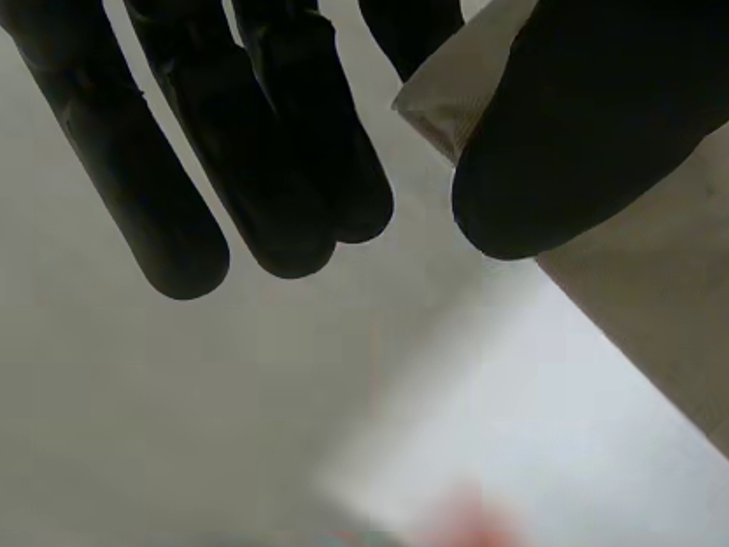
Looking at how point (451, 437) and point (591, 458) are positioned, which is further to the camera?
point (451, 437)

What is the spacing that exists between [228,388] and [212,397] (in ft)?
0.050

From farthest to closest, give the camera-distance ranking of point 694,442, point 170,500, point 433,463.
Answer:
point 170,500 > point 433,463 > point 694,442

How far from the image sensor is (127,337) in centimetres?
57.6

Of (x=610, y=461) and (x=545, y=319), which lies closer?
(x=610, y=461)

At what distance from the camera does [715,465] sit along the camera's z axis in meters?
0.316

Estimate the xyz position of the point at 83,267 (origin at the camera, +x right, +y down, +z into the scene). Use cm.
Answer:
(-22.9, -0.5, 56.2)

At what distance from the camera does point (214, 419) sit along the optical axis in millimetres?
601

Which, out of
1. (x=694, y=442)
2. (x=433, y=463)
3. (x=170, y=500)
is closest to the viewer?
(x=694, y=442)

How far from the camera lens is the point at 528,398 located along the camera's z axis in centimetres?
47.2

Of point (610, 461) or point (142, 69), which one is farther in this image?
point (142, 69)

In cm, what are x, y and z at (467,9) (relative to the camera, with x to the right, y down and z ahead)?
(9.6, -24.6, 64.3)

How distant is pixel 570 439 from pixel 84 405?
390 millimetres

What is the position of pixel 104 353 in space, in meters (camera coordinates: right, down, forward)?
(-0.216, 0.066, 0.571)

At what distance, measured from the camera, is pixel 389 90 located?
628 millimetres

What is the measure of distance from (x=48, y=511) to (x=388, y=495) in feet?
0.937

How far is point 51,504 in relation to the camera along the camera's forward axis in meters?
0.567

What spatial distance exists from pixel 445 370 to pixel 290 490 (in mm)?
180

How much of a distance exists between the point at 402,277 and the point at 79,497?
13.26 inches

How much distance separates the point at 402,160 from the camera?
0.635 meters

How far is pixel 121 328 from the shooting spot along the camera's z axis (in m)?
0.574

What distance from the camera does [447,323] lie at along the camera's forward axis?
65.8 centimetres
